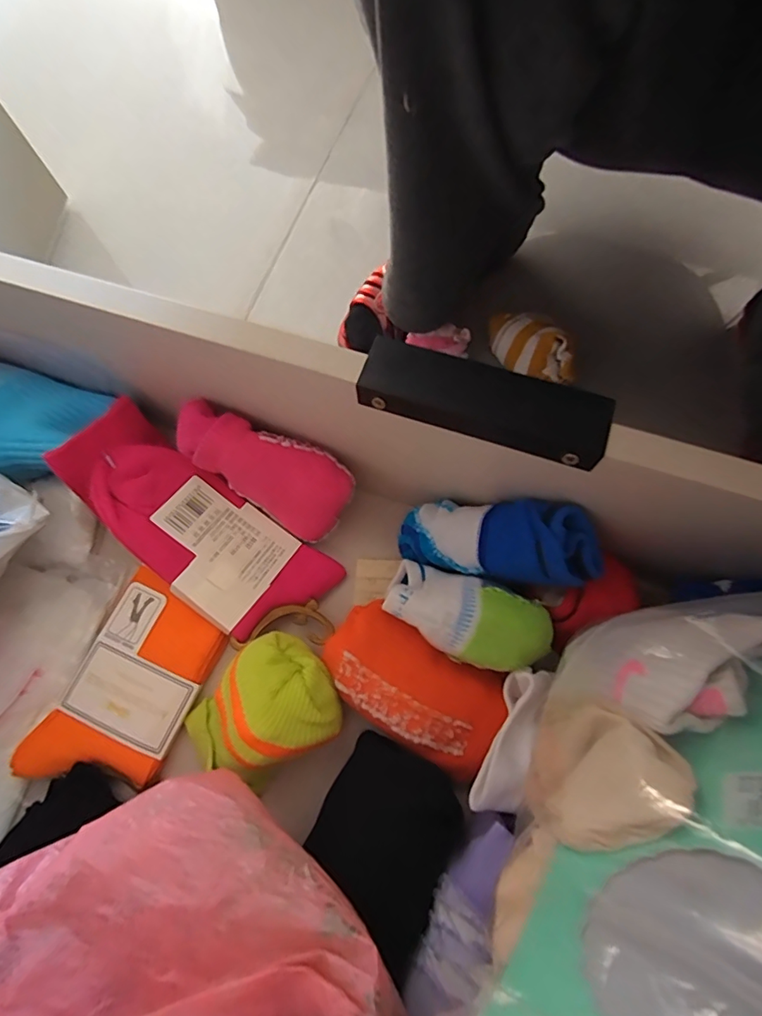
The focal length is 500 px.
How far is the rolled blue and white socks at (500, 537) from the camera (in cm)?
31.0
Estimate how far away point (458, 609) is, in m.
0.28
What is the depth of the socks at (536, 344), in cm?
51.4
